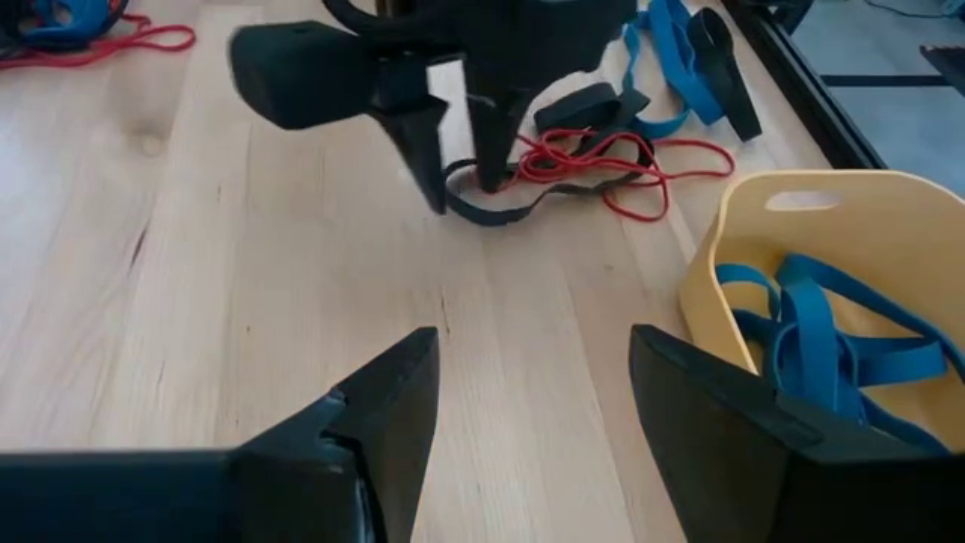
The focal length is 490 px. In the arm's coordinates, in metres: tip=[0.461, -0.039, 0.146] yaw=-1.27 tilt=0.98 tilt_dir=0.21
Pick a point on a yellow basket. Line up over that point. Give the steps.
Yellow basket: pixel (876, 220)
Going straight down, the gripper lands at: (465, 487)
Gap right in the picture ~ 0.226 m
Gap up in the picture ~ 0.133 m
Picture right, in the arm's axes = (cos(yaw), sin(yaw)) = (cos(-1.27), sin(-1.27)) = (0.296, -0.955)
Picture up, in the arm's axes = (-sin(yaw), cos(yaw)) = (0.955, 0.296)
Move = gap right * picture right + gap up * picture up = 0.226 * (0.296, -0.955) + 0.133 * (0.955, 0.296) = (0.194, -0.176) m
Target = tip + move = (0.461, -0.039) + (0.194, -0.176) = (0.655, -0.215) m
Distance to move = sqrt(0.194**2 + (-0.176)**2) = 0.262 m
Lined up before the move (within 0.02 m)? 0.262 >= 0.02, so no
